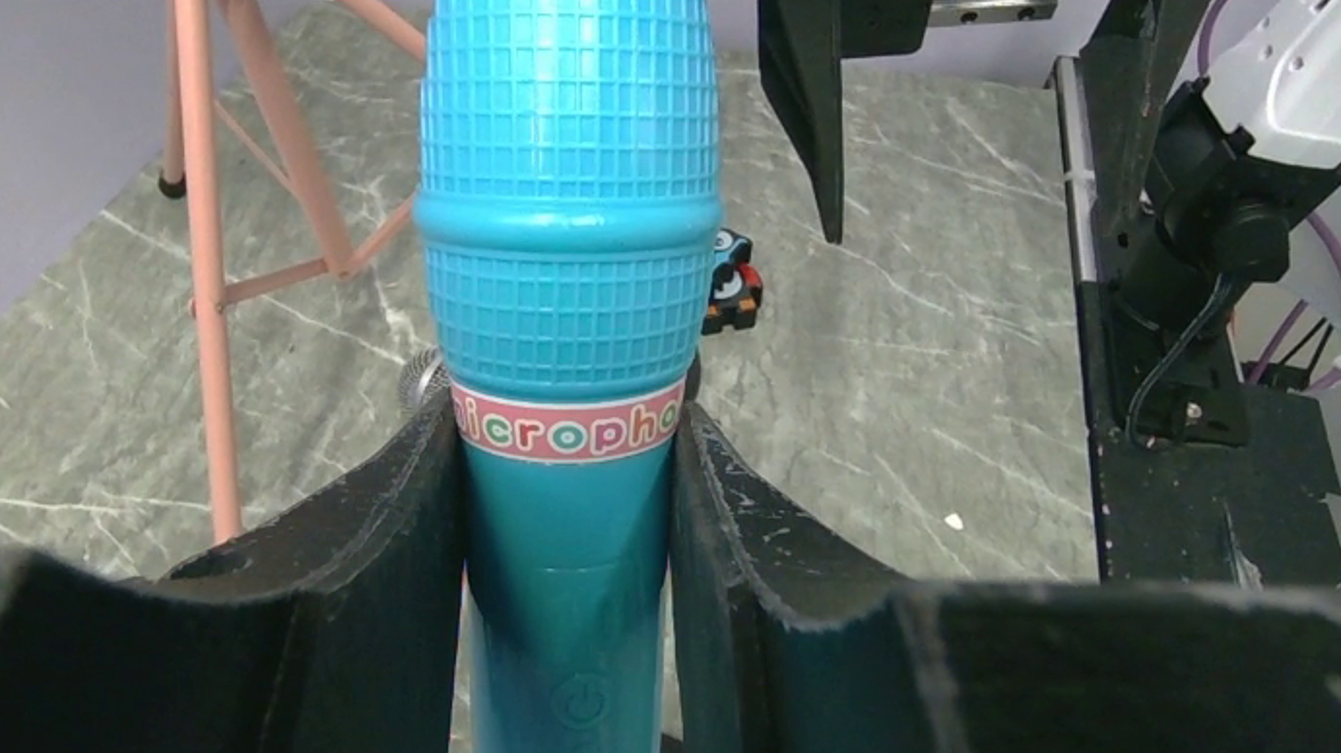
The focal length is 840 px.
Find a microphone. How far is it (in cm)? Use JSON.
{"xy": [565, 204], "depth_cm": 10.4}
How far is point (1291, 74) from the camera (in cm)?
39.0
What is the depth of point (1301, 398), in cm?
48.7
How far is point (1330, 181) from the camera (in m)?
0.413
